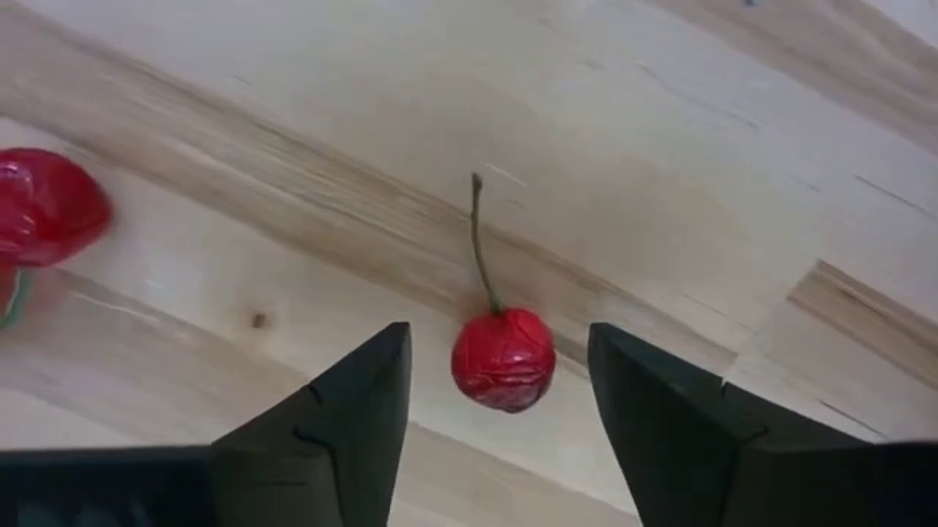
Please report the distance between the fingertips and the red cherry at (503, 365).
about 0.9 centimeters
